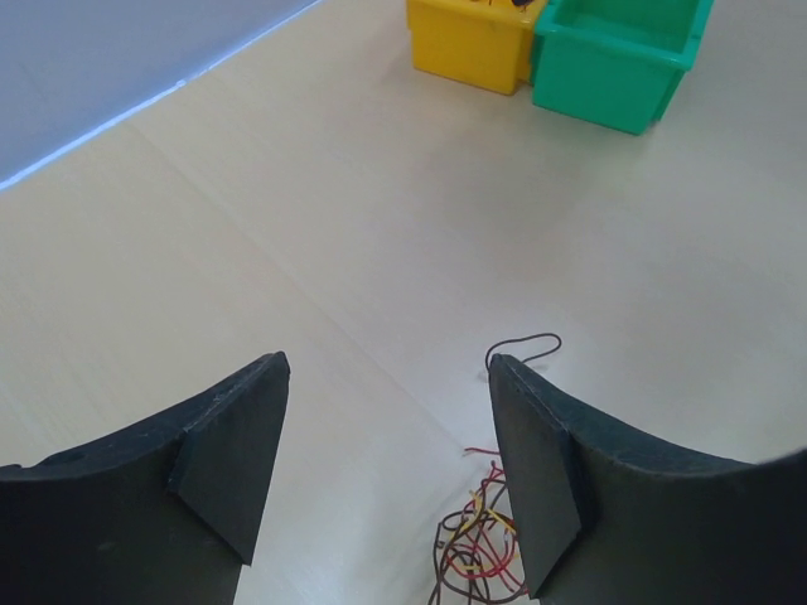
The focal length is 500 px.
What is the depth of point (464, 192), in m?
0.403
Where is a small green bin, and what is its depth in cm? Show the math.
Position in the image: (612, 59)
Opposite edges: (534, 67), (691, 67)
Span in pixels = 691 - 534 = 157 px
Physical span ≈ 12.0 cm
Distance = focal length * physical span / span in pixels = 500 * 12.0 / 157 = 38.2 cm
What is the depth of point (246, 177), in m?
0.416
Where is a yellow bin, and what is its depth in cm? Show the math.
Position in the image: (474, 43)
Opposite edges: (412, 47), (531, 47)
Span in pixels = 531 - 412 = 119 px
Physical span ≈ 10.8 cm
Distance = focal length * physical span / span in pixels = 500 * 10.8 / 119 = 45.4 cm
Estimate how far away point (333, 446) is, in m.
0.314
